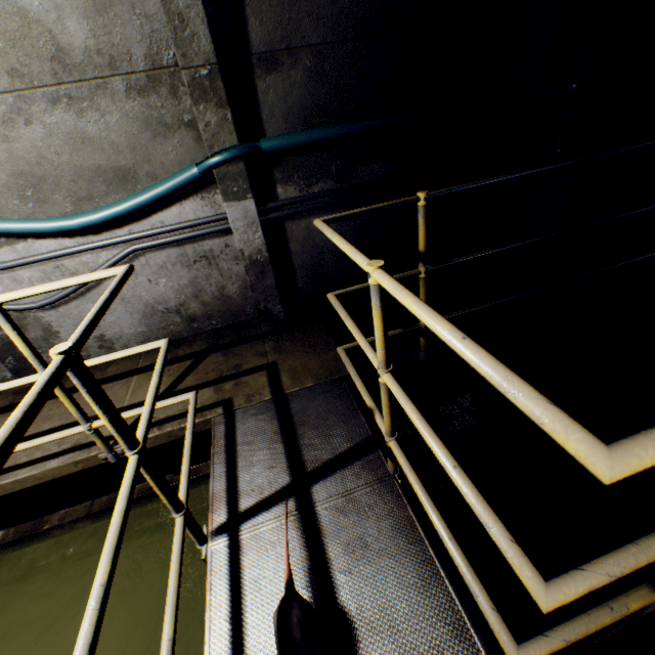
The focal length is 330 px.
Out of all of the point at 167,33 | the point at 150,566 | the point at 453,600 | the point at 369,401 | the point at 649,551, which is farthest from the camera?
the point at 150,566

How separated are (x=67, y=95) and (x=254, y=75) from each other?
1.36m

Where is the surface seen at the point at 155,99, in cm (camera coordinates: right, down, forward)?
(-132, -175, 251)

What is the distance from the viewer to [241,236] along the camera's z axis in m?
3.03

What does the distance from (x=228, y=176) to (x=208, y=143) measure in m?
0.27

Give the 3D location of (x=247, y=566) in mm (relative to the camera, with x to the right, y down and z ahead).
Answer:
(-390, 1160, 1590)

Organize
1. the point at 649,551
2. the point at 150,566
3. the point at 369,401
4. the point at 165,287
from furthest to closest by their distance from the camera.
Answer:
the point at 165,287, the point at 150,566, the point at 369,401, the point at 649,551

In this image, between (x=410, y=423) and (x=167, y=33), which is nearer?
(x=167, y=33)

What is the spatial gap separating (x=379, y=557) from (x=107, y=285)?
319cm

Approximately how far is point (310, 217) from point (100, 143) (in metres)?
1.81

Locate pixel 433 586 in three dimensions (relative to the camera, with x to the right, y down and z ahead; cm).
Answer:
(45, 111, 141)

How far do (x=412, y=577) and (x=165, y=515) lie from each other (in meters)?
2.28

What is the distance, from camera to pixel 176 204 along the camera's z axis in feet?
9.67

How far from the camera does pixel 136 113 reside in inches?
99.5

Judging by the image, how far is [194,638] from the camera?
2.17 metres

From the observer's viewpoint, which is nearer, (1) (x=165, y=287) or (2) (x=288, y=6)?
(2) (x=288, y=6)

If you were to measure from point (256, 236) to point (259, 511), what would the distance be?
89.4 inches

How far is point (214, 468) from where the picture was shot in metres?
2.10

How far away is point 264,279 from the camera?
330 centimetres

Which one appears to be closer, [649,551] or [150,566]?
[649,551]

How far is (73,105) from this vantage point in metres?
2.40

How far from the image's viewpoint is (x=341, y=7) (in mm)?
2482

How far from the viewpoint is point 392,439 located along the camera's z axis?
1.71m
